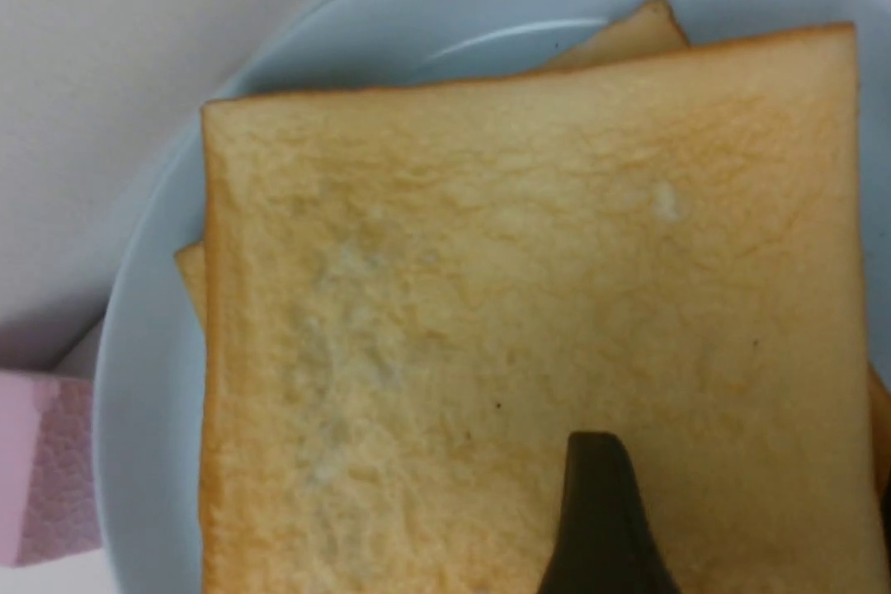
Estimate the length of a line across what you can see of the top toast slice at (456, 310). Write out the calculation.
Actual size ≈ 11.3 cm
Opposite edges: (206, 312), (863, 308)
Size in pixels = √((863 − 206)² + (312 − 308)²) = 657 px
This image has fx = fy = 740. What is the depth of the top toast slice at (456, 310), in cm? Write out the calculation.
Distance = focal length × actual size ÷ size in pixels = 740 × 11.3 ÷ 657 = 12.7 cm
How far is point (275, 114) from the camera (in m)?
0.145
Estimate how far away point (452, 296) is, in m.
0.131
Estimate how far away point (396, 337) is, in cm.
13.2
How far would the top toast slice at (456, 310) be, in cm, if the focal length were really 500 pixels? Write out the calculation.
Distance = focal length × actual size ÷ size in pixels = 500 × 11.3 ÷ 657 = 8.6 cm
